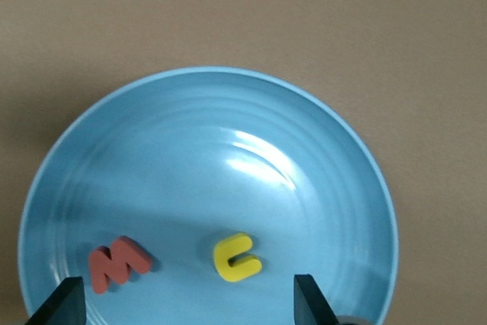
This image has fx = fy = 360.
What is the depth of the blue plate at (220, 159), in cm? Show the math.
Physical size ≈ 18.9 cm
Edge pixels: (22, 218), (395, 218)
Size in pixels = 395 − 22 = 373 px
Depth = focal length × physical size / size in pixels = 360 × 18.9 / 373 = 18.2 cm
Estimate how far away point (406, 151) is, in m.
0.210
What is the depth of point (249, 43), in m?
0.201
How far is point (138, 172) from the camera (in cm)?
19.9
